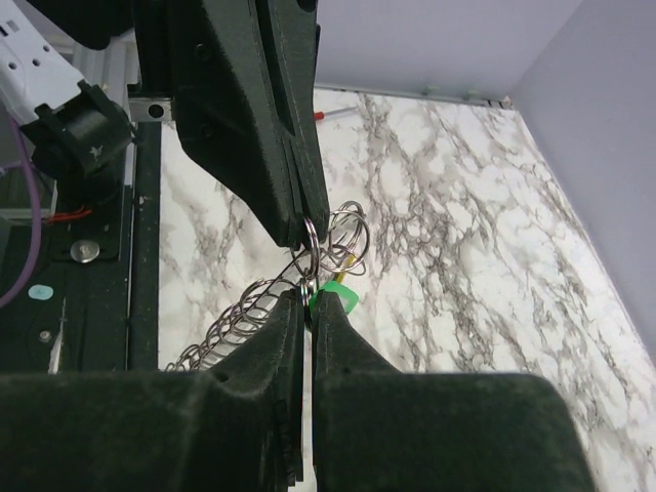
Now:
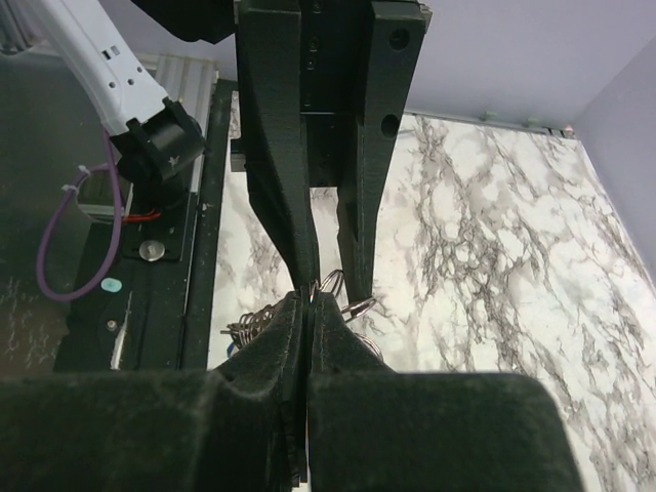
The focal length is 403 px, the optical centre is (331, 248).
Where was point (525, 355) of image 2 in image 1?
[480, 322]
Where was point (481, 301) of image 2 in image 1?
[435, 274]
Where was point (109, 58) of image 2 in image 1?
[6, 35]
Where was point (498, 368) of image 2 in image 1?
[456, 338]
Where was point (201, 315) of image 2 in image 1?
[147, 315]
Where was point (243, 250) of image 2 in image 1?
[187, 243]
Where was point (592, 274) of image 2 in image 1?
[537, 239]
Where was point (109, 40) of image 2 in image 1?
[4, 14]
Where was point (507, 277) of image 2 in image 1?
[459, 248]
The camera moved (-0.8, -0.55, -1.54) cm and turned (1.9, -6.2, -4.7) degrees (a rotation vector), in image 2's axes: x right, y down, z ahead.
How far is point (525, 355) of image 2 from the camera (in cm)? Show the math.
Match in image 1: (480, 322)
Lens distortion: small
With the camera's turn undone = (480, 322) rotated by (-1.9, 6.2, 4.7) degrees = (525, 354)
Disparity in y = 354 − 355 = -1 px, too small to triangulate
Depth by eye ≈ 55.2 cm
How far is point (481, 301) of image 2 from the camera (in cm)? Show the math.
Match in image 1: (435, 274)
Lens distortion: small
With the camera's turn undone = (435, 274) rotated by (-1.9, 6.2, 4.7) degrees = (480, 299)
Disparity in y = 299 − 301 = -2 px, too small to triangulate
Depth by eye ≈ 57.8 cm
